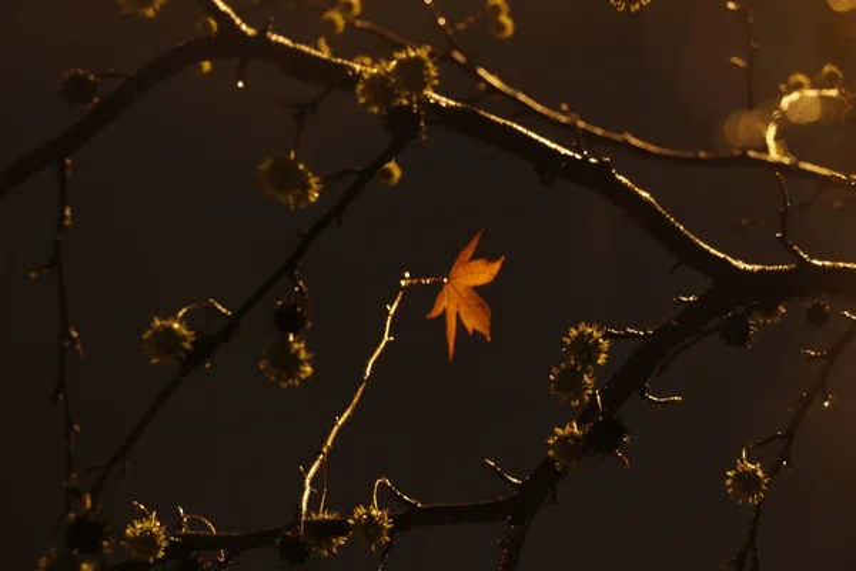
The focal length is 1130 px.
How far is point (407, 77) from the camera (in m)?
0.549
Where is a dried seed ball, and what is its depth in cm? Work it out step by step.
Location: (288, 182)
Edge pixels: (258, 166), (317, 196)
Apparent size = √((317 − 258)² + (196 − 166)²) = 66 px
Real size ≈ 3.0 cm
Depth = focal length × real size ÷ apparent size = 1130 × 3.0 ÷ 66 = 51.4 cm
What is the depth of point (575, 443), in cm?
58.4
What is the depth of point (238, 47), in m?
0.636
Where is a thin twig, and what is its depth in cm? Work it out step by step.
Location: (246, 309)
Edge pixels: (92, 497), (400, 140)
Apparent size = √((400 − 92)² + (497 − 140)²) = 472 px
Real size ≈ 20.1 cm
Depth = focal length × real size ÷ apparent size = 1130 × 20.1 ÷ 472 = 48.1 cm
